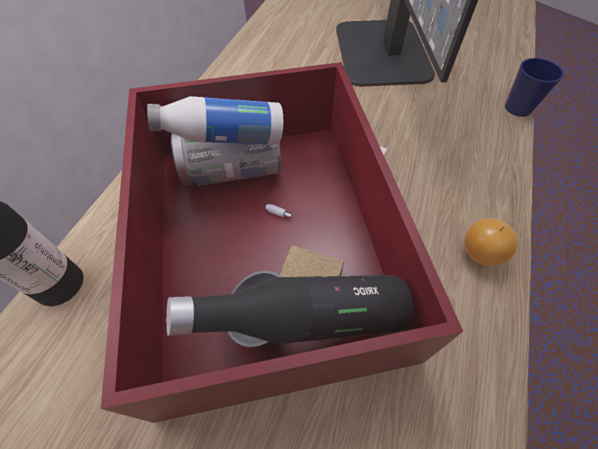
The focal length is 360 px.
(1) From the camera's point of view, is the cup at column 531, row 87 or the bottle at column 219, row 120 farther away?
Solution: cup
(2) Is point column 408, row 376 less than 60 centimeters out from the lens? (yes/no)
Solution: Yes.
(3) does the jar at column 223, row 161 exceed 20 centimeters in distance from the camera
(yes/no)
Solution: Yes.
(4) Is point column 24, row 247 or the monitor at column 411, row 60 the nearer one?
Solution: point column 24, row 247
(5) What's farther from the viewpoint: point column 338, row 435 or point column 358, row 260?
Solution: point column 358, row 260
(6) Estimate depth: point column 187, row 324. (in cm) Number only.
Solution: 28.4
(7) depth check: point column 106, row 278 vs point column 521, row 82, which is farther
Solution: point column 521, row 82
